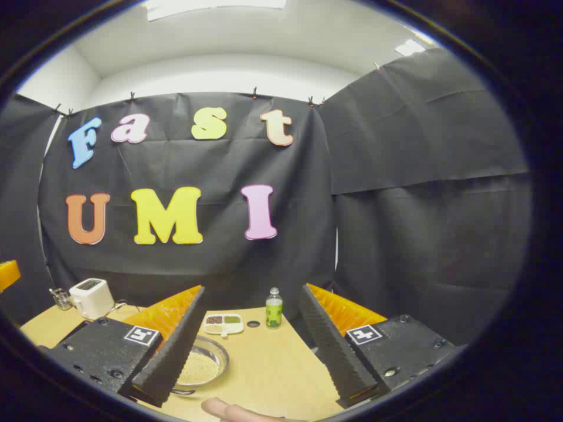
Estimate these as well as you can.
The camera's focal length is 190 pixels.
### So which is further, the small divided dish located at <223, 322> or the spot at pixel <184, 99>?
spot at pixel <184, 99>

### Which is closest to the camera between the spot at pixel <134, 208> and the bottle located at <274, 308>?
bottle located at <274, 308>

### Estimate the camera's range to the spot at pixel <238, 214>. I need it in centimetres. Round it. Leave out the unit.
94

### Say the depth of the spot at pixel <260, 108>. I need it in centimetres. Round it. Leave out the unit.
101

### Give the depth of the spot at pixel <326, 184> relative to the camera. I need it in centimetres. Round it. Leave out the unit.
107

